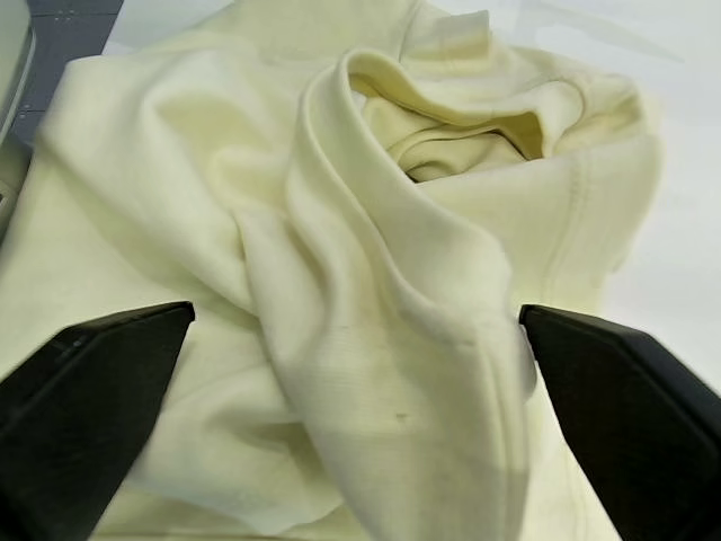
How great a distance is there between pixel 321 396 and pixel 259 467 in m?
0.03

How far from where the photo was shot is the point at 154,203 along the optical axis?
0.10 meters

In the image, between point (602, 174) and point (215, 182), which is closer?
point (602, 174)

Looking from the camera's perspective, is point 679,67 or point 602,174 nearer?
point 602,174

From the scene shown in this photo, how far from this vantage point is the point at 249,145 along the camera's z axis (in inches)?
4.93

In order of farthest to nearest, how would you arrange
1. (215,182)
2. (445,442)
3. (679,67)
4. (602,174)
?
(679,67)
(215,182)
(602,174)
(445,442)

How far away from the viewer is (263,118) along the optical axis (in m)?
0.13

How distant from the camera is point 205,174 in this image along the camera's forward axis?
11.2 centimetres

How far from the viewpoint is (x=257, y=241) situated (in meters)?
0.10

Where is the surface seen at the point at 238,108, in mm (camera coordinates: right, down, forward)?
(-43, -64, 121)

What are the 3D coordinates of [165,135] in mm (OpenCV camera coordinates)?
(-57, -45, 101)

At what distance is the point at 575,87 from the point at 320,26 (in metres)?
0.12

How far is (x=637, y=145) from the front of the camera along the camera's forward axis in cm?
8.9

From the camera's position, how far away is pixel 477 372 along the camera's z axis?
0.223 ft

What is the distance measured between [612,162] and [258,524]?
0.13 meters

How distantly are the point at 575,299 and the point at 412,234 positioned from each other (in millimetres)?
73

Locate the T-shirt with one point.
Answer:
[372, 283]

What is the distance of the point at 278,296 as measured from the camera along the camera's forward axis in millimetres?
91
